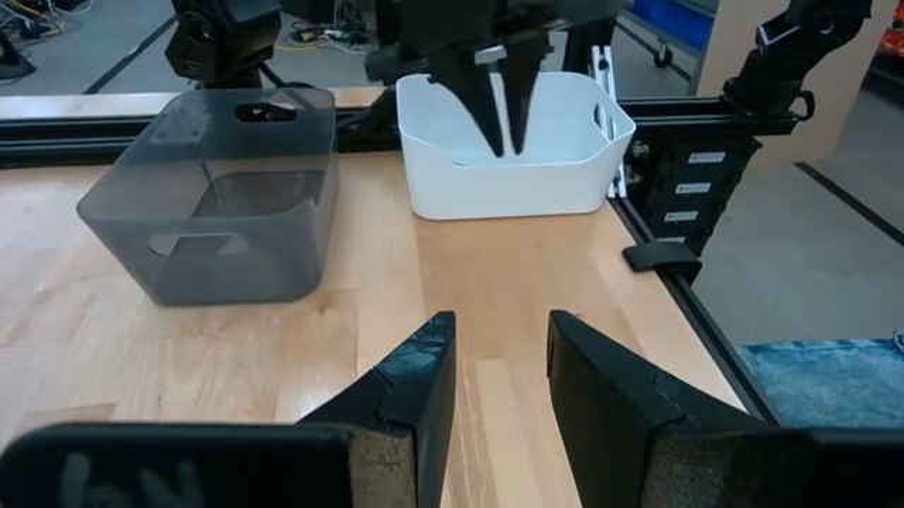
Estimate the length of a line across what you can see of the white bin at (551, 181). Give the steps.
True size: about 18.5 cm
Edge pixels: (402, 148), (627, 143)
Size in the image = sqrt((627 - 402)^2 + (148 - 143)^2) = 225 px
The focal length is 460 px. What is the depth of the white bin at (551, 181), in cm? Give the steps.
Distance = focal length * true size / size in the image = 460 * 18.5 / 225 = 37.8 cm
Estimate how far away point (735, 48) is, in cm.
176.6
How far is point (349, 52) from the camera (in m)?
3.084
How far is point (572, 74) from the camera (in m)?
0.451
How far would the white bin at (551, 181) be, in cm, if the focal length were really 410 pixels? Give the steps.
Distance = focal length * true size / size in the image = 410 * 18.5 / 225 = 33.7 cm
